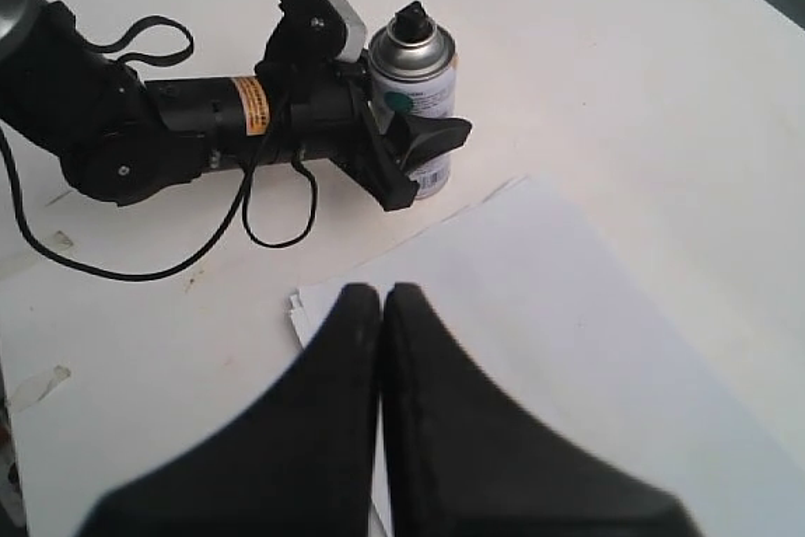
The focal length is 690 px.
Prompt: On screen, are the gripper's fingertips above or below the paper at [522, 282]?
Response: In the picture, the gripper's fingertips are below the paper at [522, 282].

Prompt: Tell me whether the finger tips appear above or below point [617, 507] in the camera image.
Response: The finger tips appear above point [617, 507] in the camera image.

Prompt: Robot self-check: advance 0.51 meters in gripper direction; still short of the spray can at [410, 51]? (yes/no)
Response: no

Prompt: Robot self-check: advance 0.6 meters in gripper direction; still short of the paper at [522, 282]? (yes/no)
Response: no

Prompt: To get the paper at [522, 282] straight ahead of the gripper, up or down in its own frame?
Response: Move down.

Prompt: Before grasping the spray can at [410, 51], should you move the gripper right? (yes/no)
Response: yes

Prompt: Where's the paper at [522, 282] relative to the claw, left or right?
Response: Right, as far as I can tell.

